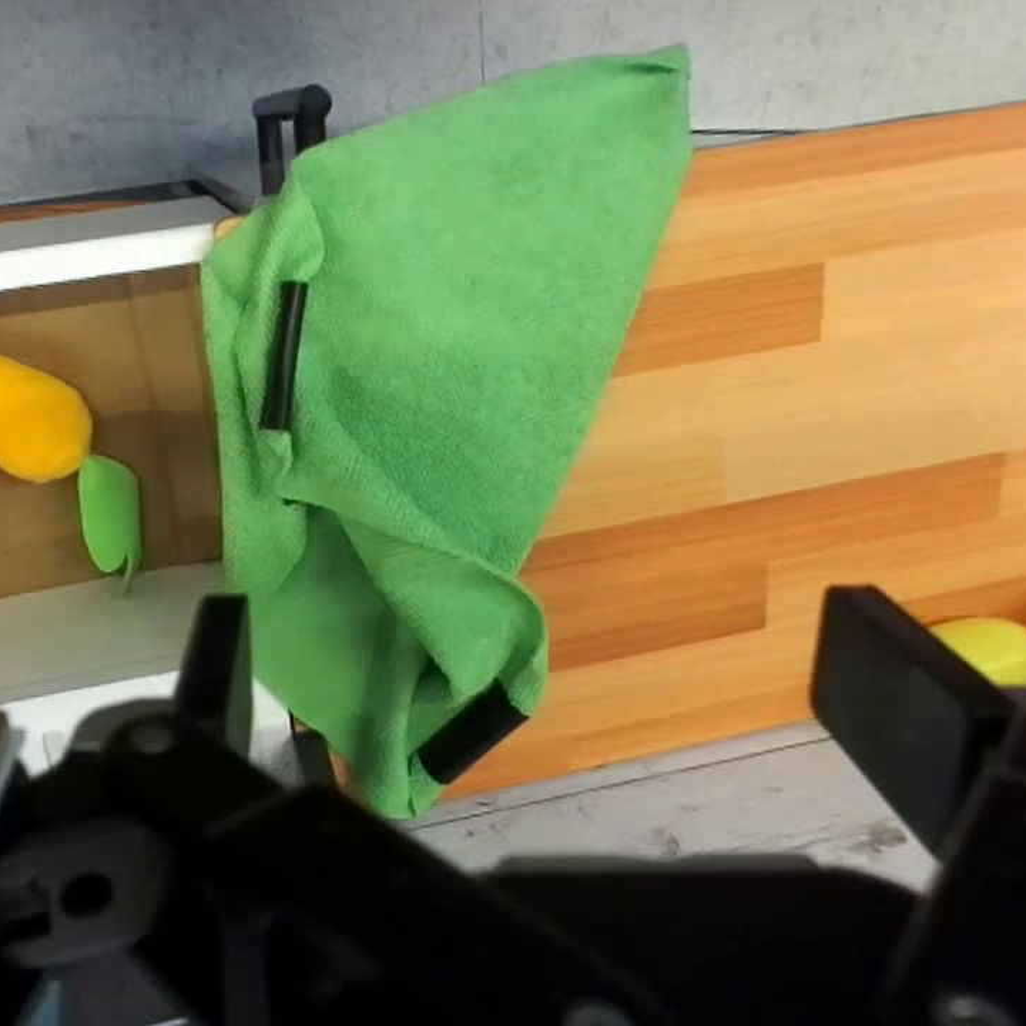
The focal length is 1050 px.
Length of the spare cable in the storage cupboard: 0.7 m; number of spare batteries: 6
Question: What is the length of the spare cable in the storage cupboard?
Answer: The spare cable is 0.7 m long.

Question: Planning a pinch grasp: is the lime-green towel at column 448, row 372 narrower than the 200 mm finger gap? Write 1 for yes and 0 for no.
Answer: 1

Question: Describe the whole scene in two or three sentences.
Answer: A rumpled green cloth covers the left end of a wooden board or tabletop, with black bar-like pieces showing along it. To the left is an open box-like container with an orange, rounded object and a green leaf-shaped piece inside, and a yellow object is partly visible at the right. Dark, blurry gripper parts fill the bottom of the view, and a grey floor-like surface shows at the top.

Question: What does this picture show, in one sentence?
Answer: A green cloth lies draped over the end of a striped wooden surface, with black gripper parts in the foreground.

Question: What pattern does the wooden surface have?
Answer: It has a pattern of long strips in lighter and darker shades of orange-brown wood.

